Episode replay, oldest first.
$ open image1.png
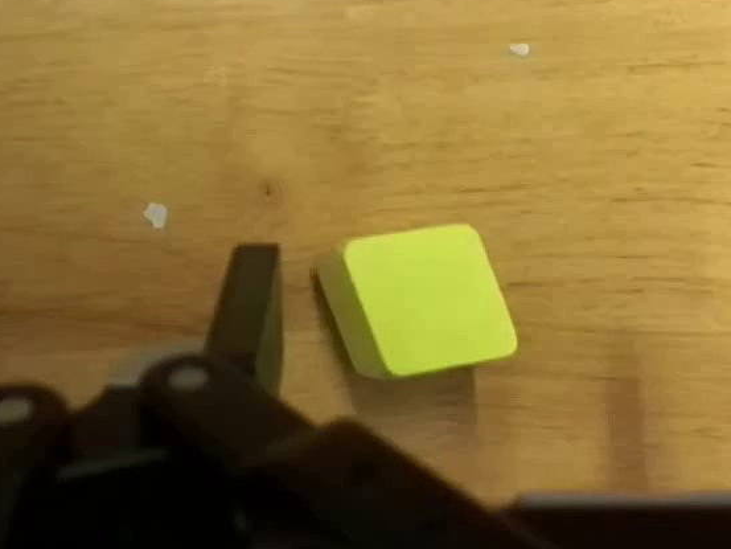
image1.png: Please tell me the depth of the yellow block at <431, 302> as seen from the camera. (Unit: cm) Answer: 21.3 cm
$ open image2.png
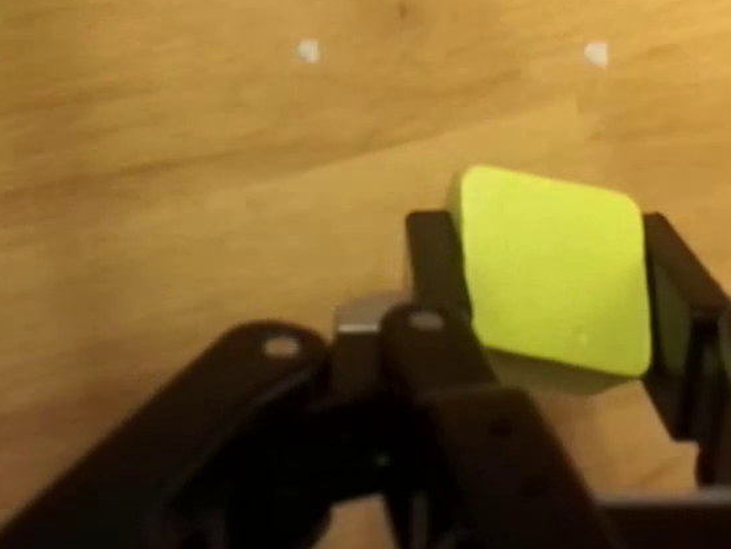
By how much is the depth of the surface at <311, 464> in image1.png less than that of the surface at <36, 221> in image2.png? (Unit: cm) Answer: 13.8 cm
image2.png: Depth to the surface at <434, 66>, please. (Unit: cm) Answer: 24.2 cm
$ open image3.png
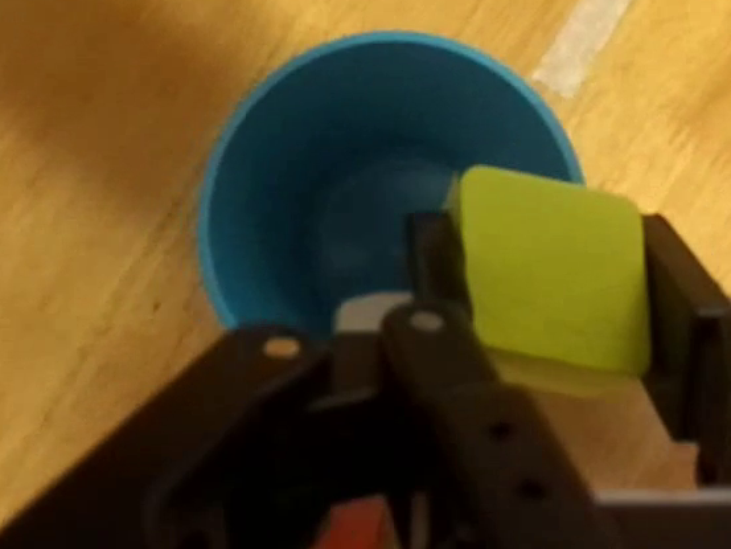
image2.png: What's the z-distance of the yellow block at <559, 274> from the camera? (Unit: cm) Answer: 15.7 cm
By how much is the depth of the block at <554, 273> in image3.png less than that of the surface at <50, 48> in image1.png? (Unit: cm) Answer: 6.6 cm
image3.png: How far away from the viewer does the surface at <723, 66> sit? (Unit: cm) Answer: 27.0 cm
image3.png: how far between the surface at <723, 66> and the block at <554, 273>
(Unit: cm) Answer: 15.1 cm
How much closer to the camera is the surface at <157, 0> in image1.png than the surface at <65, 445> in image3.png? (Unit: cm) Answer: 6.1 cm
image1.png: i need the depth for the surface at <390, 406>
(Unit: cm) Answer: 23.1 cm
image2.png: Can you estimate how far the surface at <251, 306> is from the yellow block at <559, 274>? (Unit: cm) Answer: 9.5 cm
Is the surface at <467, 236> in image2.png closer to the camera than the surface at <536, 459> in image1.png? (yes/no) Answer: yes
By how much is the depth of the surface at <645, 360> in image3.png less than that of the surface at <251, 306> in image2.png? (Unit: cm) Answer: 8.3 cm
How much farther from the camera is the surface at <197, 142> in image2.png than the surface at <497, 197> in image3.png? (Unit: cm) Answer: 7.8 cm
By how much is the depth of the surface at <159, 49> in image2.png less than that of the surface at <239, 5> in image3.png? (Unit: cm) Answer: 4.9 cm
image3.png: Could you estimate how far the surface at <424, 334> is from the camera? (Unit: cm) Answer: 12.4 cm
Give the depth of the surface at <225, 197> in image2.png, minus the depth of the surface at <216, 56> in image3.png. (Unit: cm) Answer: -5.2 cm
